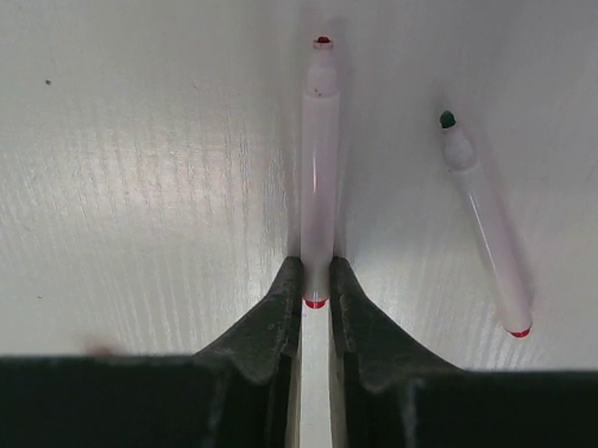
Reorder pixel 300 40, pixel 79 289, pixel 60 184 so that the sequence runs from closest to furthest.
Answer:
pixel 300 40, pixel 60 184, pixel 79 289

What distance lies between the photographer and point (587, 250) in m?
0.140

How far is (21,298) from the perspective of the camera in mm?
167

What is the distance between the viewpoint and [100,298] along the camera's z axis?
0.165 metres

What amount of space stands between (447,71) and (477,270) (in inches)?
2.64

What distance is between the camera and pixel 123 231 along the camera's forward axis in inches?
5.77

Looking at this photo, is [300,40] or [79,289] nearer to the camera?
[300,40]

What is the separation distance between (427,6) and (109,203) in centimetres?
10.3

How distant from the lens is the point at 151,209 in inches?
5.55

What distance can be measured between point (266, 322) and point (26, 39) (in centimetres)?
9.0

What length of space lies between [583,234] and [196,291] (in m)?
0.125

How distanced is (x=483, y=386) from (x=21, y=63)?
128mm

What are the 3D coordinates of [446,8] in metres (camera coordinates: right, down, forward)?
(0.034, -0.049, 0.103)

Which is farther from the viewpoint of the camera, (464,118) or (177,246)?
(177,246)

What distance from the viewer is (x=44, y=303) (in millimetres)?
168

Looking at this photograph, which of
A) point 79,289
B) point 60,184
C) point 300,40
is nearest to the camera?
point 300,40

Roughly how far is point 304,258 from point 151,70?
69mm

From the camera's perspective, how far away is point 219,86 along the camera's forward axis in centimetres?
11.7

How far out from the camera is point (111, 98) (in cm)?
12.1

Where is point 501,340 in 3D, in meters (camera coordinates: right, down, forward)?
(0.074, 0.042, 0.166)

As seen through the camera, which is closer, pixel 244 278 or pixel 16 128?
pixel 16 128

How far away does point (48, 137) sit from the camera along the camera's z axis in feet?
0.423

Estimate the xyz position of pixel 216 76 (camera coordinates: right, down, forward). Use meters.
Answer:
(-0.020, -0.037, 0.116)
